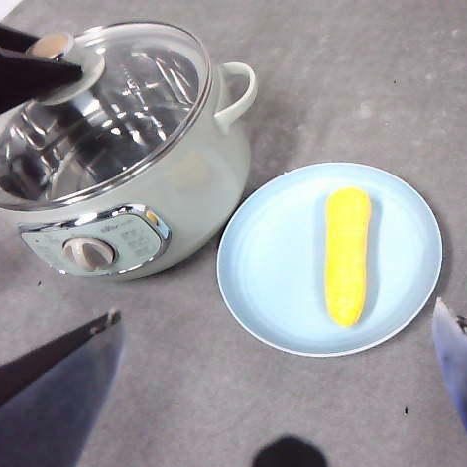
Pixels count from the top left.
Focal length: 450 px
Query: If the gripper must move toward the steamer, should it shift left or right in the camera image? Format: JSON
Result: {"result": "left"}
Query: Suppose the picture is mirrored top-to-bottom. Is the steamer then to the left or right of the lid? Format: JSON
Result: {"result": "right"}
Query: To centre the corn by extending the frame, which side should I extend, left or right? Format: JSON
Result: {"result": "right"}
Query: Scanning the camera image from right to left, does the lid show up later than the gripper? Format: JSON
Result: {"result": "yes"}
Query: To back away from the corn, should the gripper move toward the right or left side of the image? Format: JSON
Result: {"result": "left"}
